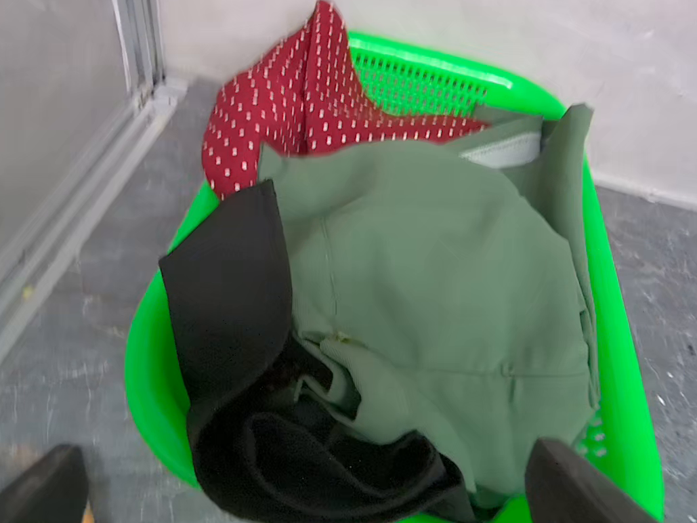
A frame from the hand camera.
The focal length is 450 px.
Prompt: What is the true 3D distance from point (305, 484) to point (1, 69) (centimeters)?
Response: 37.0

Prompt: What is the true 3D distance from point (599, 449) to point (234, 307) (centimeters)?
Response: 20.5

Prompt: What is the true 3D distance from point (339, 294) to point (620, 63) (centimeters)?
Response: 38.9

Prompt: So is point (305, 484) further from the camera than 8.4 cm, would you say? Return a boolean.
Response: True

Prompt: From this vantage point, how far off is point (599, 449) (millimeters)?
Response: 263

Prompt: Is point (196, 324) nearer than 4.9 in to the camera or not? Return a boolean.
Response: False

